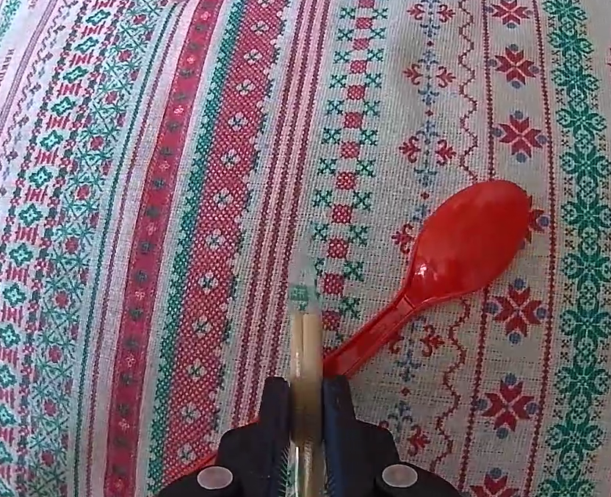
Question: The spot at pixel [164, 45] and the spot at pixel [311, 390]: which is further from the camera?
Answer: the spot at pixel [164, 45]

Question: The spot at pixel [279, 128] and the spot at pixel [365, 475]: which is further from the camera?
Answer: the spot at pixel [279, 128]

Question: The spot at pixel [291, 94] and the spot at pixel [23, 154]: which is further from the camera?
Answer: the spot at pixel [23, 154]

